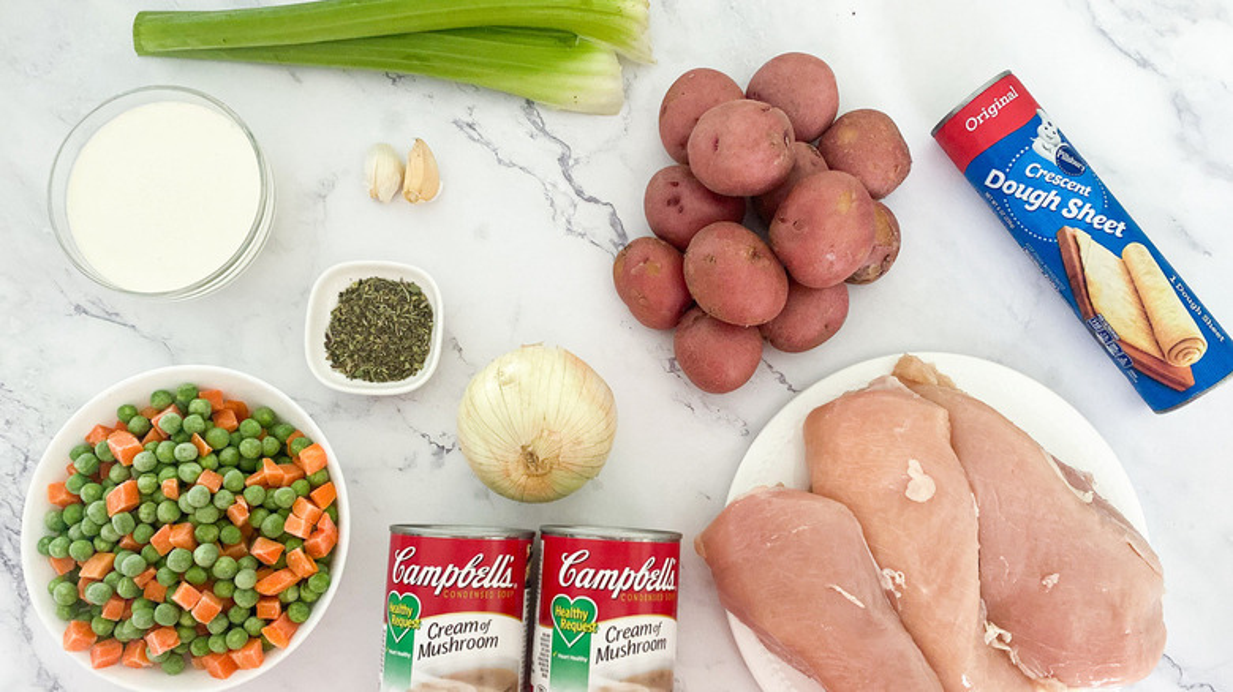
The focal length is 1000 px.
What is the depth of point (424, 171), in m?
0.50
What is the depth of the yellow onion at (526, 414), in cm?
44.7
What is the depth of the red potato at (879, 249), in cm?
47.8
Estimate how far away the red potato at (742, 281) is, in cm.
44.6
